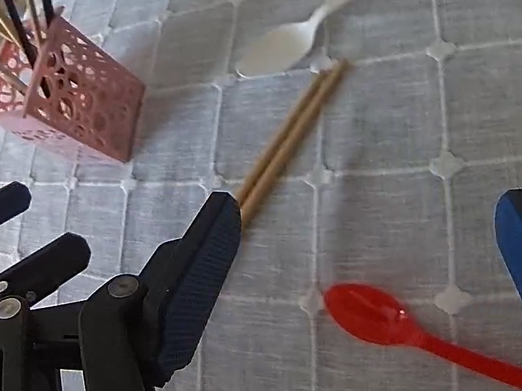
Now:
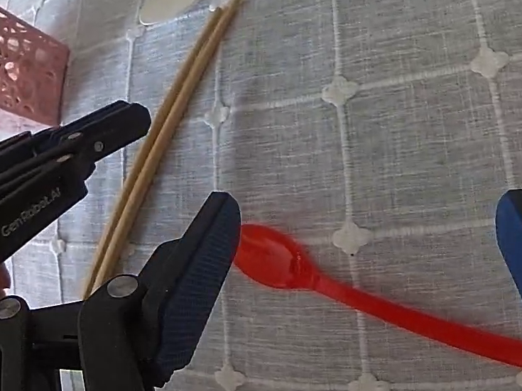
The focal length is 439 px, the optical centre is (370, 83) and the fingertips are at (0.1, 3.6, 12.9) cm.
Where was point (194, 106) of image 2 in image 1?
[294, 164]
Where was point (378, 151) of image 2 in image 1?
[481, 223]
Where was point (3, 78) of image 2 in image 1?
[78, 107]
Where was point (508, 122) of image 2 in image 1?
out of view
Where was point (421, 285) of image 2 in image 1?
[513, 342]
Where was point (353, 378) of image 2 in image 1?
out of view
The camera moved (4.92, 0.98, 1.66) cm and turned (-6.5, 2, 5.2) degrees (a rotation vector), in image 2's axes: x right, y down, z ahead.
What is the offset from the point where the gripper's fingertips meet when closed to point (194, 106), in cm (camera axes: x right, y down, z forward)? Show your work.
Same point in image 1: (294, 164)
Lens distortion: too large to triangulate
Depth ≈ 23.1 cm
Right of the camera ≈ -9.8 cm
Down from the camera ≈ 1.3 cm
Offset = (right, down, depth) - fingertips = (-9.8, 1.3, 23.1) - (0.1, 3.6, 12.9) = (-9.9, -2.3, 10.2) cm
Is that point where the fingertips would close? no
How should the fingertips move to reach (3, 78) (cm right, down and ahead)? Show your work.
Same point in image 1: (78, 107)
Lens distortion: too large to triangulate
Depth ≈ 21.6 cm
Right of the camera ≈ -24.4 cm
Down from the camera ≈ -0.4 cm
Offset = (right, down, depth) - fingertips = (-24.4, -0.4, 21.6) - (0.1, 3.6, 12.9) = (-24.5, -4.0, 8.7) cm
Is that point where the fingertips would close? no
